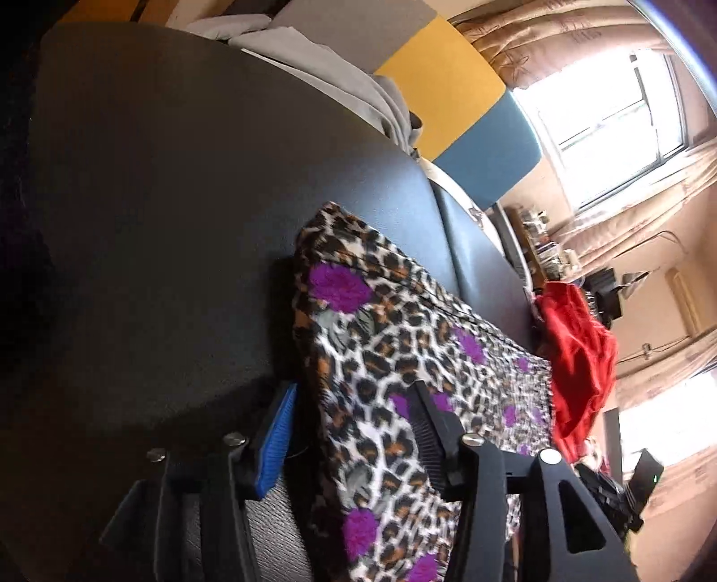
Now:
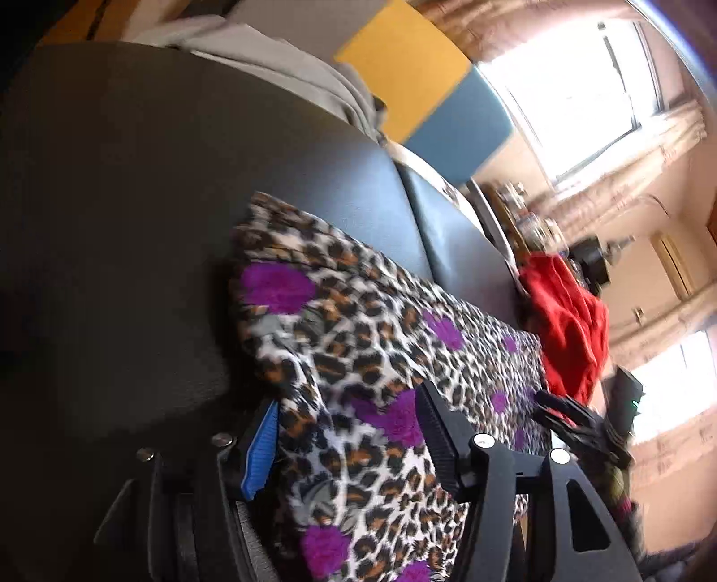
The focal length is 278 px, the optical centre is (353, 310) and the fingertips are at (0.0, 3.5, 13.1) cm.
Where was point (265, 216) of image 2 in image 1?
[332, 223]
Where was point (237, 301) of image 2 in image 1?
[303, 293]
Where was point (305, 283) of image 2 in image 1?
[362, 287]
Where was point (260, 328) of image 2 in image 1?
[320, 321]
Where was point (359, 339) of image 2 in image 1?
[401, 343]
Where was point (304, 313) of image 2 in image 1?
[358, 314]
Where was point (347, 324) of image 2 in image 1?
[392, 328]
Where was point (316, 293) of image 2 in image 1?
[371, 298]
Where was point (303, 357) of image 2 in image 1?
[353, 353]
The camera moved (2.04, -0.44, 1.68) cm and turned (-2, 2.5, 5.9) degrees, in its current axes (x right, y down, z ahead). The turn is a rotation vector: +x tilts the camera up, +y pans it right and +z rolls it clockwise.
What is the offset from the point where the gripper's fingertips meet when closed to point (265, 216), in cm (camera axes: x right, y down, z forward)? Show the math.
Same point in image 1: (332, 223)
Lens distortion: too large to triangulate
Depth ~ 13.6 cm
Right of the camera ~ -4.6 cm
Down from the camera ~ -5.0 cm
From the fingertips = (right, down, depth) - fingertips = (-4.6, -5.0, 13.6) - (0.0, 3.5, 13.1) = (-4.6, -8.5, 0.5) cm
Would the fingertips close on that exact spot? no
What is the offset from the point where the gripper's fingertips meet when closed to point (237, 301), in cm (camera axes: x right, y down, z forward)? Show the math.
Same point in image 1: (303, 293)
Lens distortion: too large to triangulate
Depth ~ 11.7 cm
Right of the camera ~ -5.2 cm
Down from the camera ~ -0.4 cm
From the fingertips = (right, down, depth) - fingertips = (-5.2, -0.4, 11.7) - (0.0, 3.5, 13.1) = (-5.2, -3.9, -1.4) cm
Would the fingertips close on that exact spot? no
